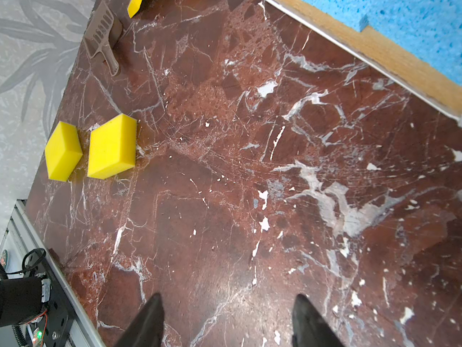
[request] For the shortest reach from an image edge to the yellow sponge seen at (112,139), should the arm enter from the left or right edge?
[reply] Left
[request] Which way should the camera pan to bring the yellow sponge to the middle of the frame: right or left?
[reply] Left
